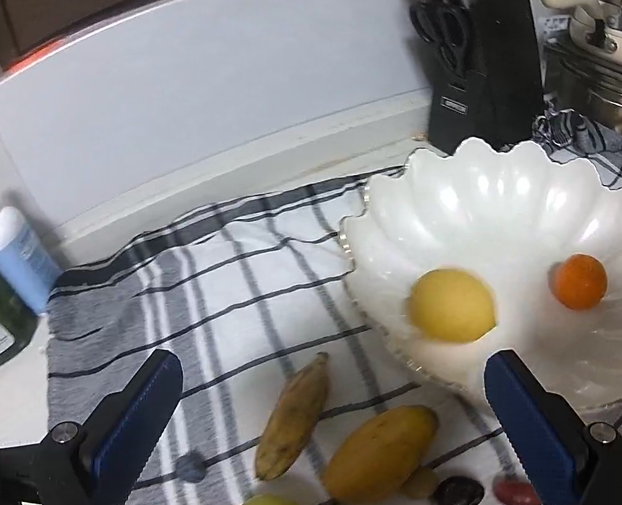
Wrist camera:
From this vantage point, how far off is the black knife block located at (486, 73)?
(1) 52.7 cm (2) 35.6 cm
(2)
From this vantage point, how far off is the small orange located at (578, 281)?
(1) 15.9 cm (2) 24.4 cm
(2)
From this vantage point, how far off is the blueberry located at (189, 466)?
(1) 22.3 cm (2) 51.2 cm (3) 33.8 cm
(1)
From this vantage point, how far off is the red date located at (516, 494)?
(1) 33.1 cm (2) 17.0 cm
(2)
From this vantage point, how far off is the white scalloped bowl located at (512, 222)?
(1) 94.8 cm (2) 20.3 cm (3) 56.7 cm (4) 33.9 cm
(4)
